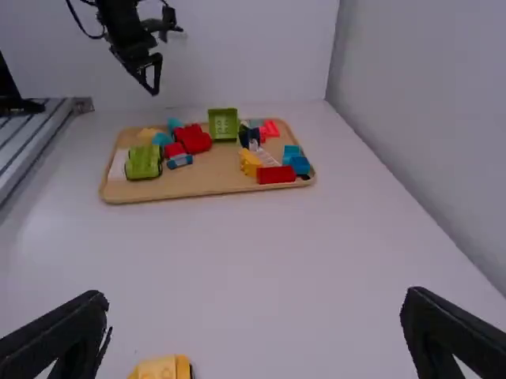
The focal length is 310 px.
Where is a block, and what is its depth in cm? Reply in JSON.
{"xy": [283, 174], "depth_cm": 54.7}
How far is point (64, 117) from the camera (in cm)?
71.1
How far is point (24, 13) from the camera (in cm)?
65.3
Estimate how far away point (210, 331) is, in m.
0.339
